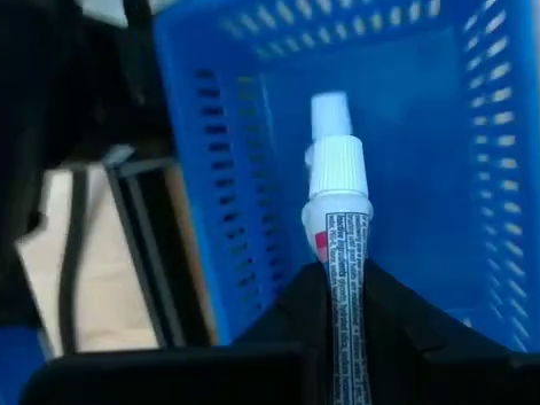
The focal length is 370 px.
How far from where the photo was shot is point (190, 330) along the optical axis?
206mm

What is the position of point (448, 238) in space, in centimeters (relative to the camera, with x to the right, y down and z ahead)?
(8.0, 1.6, 15.9)

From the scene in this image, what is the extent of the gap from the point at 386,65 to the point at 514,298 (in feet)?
0.345

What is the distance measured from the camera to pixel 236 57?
15.8 centimetres

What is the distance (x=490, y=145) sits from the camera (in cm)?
13.1

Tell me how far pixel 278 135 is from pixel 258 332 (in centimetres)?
12.6

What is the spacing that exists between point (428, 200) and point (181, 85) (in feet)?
0.365

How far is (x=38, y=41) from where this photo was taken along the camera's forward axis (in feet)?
0.232

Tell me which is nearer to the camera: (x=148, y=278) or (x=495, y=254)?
(x=495, y=254)

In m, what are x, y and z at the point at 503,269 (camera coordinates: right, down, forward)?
(0.090, 0.025, 0.133)

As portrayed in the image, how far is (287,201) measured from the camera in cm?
18.2

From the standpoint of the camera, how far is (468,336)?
60mm

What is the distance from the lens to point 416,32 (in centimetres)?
14.6

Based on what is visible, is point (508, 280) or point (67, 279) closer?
point (508, 280)

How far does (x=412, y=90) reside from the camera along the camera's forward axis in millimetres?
152

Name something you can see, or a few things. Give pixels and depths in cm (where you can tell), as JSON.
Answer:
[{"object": "blue tray", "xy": [486, 134], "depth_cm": 13.2}, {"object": "small white-capped tube", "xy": [337, 231]}]

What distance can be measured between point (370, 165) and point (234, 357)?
142mm

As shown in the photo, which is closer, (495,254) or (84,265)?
(495,254)
